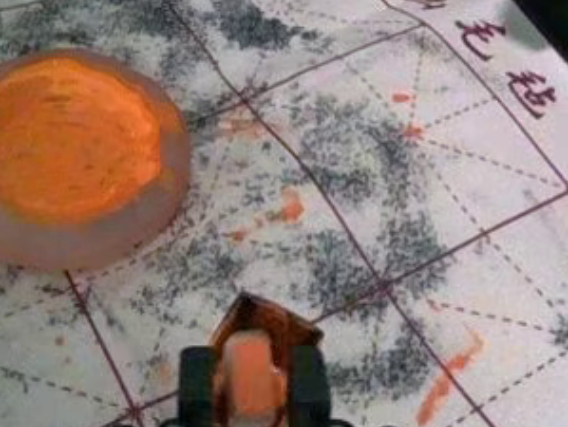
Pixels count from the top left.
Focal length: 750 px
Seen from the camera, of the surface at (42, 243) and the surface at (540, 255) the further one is the surface at (540, 255).
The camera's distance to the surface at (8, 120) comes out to 0.277 metres.
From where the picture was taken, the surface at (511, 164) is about 0.316 metres away.
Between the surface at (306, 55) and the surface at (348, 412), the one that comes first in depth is the surface at (348, 412).
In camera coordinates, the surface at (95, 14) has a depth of 0.338 metres.
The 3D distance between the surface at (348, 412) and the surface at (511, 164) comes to 0.130 metres.
